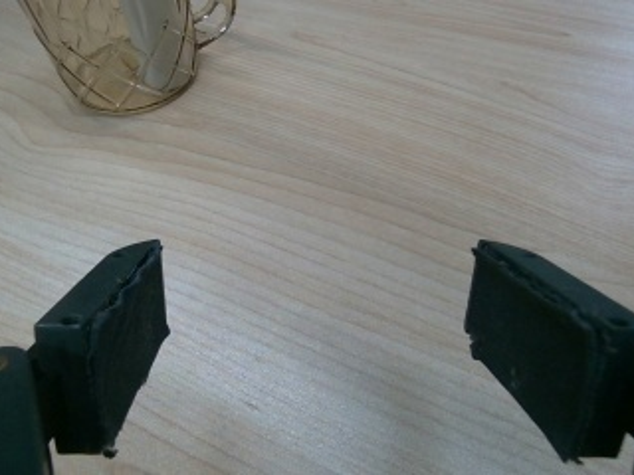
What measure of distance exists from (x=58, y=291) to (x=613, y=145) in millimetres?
239

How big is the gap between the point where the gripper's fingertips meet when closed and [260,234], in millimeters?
60

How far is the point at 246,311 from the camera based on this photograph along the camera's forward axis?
0.150m

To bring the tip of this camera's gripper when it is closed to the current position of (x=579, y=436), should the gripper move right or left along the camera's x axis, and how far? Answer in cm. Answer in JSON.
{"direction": "right", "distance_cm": 4.2}

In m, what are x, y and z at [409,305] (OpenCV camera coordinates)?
(0.032, 0.024, 0.154)

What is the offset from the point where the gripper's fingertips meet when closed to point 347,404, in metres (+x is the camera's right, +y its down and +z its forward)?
(0.011, 0.045, 0.022)

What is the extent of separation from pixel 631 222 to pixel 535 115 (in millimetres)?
65

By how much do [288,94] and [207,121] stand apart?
44 mm

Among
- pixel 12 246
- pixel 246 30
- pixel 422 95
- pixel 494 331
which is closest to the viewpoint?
pixel 494 331

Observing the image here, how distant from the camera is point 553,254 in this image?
16.8 centimetres

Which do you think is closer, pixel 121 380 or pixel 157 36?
pixel 121 380

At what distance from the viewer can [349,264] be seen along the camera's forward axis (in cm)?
16.2

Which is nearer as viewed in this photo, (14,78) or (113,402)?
(113,402)

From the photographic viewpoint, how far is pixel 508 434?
0.432ft

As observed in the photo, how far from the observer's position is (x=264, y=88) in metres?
0.221

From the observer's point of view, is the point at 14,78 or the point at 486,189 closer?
the point at 486,189

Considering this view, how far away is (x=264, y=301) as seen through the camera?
0.501ft

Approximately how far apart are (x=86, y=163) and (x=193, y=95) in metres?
0.063

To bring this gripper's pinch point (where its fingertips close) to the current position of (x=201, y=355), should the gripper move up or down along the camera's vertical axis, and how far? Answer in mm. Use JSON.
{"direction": "down", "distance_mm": 33}

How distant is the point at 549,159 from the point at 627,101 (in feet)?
0.199

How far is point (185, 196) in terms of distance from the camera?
17.8 cm

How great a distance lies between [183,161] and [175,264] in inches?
2.14

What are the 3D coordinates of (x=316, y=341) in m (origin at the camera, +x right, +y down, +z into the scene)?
(-0.001, 0.035, 0.145)

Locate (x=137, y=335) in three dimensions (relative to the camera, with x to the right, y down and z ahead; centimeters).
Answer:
(-3.4, 1.9, 7.9)

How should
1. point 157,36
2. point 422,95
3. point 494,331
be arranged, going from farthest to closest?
point 422,95 → point 157,36 → point 494,331

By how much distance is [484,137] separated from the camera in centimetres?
20.3

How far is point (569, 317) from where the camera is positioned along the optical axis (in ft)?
0.230
